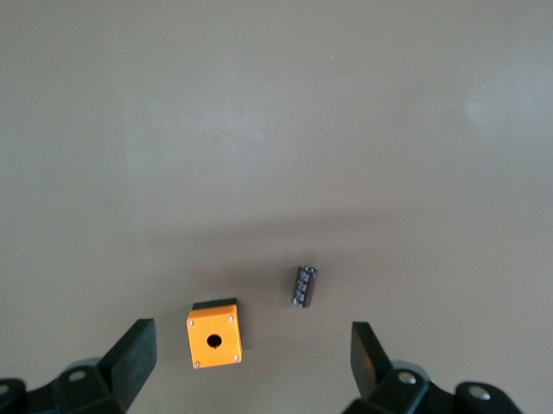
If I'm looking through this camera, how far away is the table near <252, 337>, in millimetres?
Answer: Roughly 560 mm.
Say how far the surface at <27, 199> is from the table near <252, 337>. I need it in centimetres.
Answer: Roughly 41.3 cm.
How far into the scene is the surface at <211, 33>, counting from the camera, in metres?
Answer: Roughly 0.502 m.
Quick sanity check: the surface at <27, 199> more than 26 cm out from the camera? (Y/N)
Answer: Y.
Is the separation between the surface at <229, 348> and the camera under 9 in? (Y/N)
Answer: N.
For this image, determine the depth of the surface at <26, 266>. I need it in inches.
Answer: Roughly 20.2 in.
